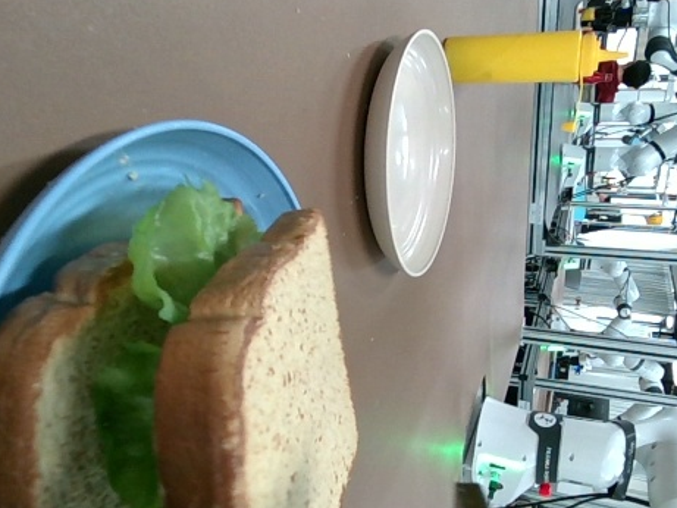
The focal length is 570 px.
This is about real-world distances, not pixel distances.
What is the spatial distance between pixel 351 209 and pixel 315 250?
9.20 inches

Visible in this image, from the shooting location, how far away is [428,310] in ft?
2.093

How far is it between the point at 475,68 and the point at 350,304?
0.304m

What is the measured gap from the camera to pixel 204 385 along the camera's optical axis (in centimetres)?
12.2

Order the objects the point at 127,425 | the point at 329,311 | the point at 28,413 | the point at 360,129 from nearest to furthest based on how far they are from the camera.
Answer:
1. the point at 28,413
2. the point at 127,425
3. the point at 329,311
4. the point at 360,129

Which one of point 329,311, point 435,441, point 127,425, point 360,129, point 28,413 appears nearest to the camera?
point 28,413

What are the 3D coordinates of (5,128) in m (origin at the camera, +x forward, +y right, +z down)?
(0.174, -0.098, -0.037)

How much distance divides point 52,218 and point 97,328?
1.52 inches

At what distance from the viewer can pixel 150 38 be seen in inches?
8.87

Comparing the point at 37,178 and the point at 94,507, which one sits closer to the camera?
the point at 94,507

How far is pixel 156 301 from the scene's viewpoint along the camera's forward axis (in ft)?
0.549

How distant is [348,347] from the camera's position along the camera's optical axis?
425 mm

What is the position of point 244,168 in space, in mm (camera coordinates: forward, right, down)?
(253, -41, -37)

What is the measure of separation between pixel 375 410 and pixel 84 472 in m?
0.362

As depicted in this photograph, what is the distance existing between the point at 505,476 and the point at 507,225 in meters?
0.510

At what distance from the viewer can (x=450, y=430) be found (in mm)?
816

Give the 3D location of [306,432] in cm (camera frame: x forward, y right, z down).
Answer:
(16.0, -0.9, 5.1)

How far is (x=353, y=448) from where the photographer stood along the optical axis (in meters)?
0.214

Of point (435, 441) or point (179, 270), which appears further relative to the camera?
point (435, 441)

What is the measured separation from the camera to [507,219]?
3.874 ft

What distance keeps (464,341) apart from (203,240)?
2.368ft

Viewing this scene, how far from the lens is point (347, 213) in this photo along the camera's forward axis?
40.8cm

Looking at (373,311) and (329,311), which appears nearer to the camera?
(329,311)
